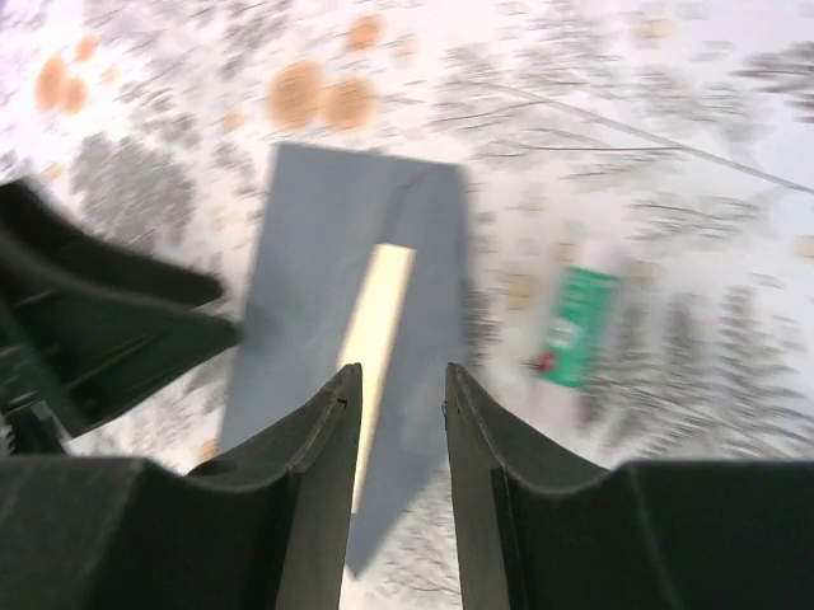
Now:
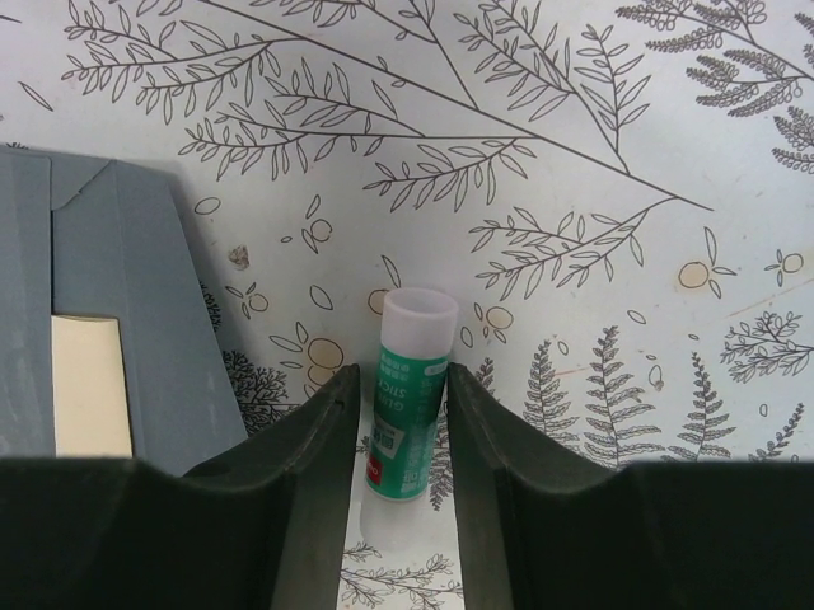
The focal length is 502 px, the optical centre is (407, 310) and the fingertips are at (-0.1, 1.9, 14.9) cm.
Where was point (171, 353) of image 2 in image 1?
[434, 273]
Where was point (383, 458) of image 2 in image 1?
[557, 349]
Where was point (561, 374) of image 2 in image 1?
[696, 322]
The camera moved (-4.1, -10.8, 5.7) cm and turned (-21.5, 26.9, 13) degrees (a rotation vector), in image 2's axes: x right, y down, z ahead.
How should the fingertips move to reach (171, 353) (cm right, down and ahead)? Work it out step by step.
In image 1: (434, 273)
Lens distortion: small
Corrected for the turn = (434, 273) rotated by (21.5, -26.9, -13) degrees = (136, 76)
Parallax in y = 76 - 353 = -277 px
Pixels from centre = 76 - 310 = -234 px
Depth = (focal length × move down - pixels from centre × move ahead) / parallax = (502 × (-10.8) - (-234) × 5.7) / (-277) = (-5421.6 - (-1333.8)) / (-277) = -4087.8 / (-277) = 14.8 cm
Right of the camera = (x - centre x) × depth / focal length = (171 - 407) × 14.8 / 502 = -7.0 cm
Down from the camera = (y - centre y) × depth / focal length = (353 - 310) × 14.8 / 502 = 1.3 cm
From the fingertips = (right, down, depth) - fingertips = (-7.0, 1.3, 14.8) - (-0.1, 1.9, 14.9) = (-6.9, -0.6, -0.1) cm
Between the fingers? no
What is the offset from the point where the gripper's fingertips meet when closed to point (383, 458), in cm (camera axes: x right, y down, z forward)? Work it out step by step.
In image 1: (557, 349)
Lens distortion: small
Corrected for the turn = (557, 349) rotated by (21.5, -26.9, -13) degrees = (299, 147)
Parallax in y = 147 - 458 = -311 px
Pixels from centre = 147 - 310 = -163 px
Depth = (focal length × move down - pixels from centre × move ahead) / parallax = (502 × (-10.8) - (-163) × 5.7) / (-311) = (-5421.6 - (-929.1)) / (-311) = -4492.5 / (-311) = 14.4 cm
Right of the camera = (x - centre x) × depth / focal length = (383 - 407) × 14.4 / 502 = -0.7 cm
Down from the camera = (y - centre y) × depth / focal length = (458 - 310) × 14.4 / 502 = 4.2 cm
From the fingertips = (right, down, depth) - fingertips = (-0.7, 4.2, 14.4) - (-0.1, 1.9, 14.9) = (-0.6, 2.3, -0.5) cm
Between the fingers? maybe
